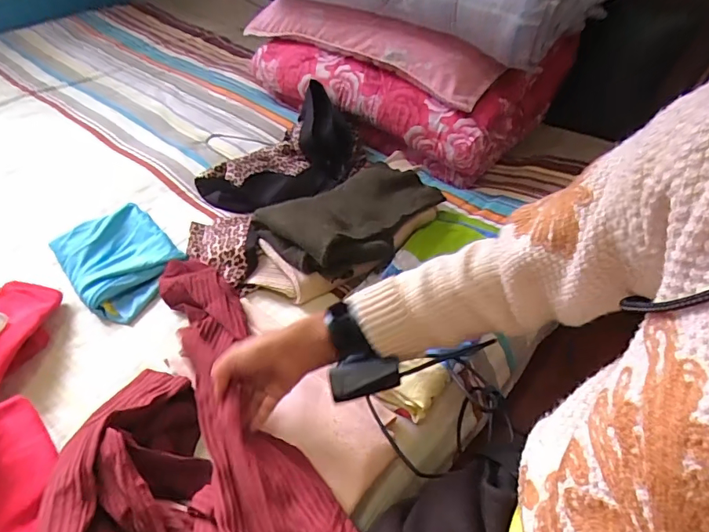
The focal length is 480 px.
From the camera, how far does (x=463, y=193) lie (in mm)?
923

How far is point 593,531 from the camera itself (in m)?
0.250

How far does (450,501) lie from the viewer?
1.458ft

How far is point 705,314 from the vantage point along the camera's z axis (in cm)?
21.8

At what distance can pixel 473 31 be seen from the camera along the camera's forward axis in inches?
32.62

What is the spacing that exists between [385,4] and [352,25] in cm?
8.4

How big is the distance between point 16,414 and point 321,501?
1.121 feet

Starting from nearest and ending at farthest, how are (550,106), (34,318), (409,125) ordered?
(34,318) < (409,125) < (550,106)

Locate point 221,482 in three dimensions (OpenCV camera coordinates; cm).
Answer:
(-12.4, 20.1, 44.0)

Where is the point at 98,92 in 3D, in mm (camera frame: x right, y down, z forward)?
(-594, -401, 1121)

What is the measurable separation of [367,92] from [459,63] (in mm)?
182

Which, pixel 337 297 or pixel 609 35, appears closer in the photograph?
pixel 337 297

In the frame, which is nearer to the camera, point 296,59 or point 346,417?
point 346,417

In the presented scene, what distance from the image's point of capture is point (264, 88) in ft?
3.604

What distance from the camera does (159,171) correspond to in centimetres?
89.7

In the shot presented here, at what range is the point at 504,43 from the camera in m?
0.803

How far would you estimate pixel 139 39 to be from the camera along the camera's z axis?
1318 mm

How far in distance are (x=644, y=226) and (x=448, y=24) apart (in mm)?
681

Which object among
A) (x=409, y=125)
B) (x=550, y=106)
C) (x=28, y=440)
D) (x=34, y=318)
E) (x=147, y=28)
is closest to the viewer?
(x=28, y=440)

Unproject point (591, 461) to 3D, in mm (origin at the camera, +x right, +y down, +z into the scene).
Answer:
(125, 103, 253)

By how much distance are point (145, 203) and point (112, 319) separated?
10.19 inches

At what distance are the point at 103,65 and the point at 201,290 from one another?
0.863 m

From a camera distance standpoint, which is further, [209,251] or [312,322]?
[209,251]
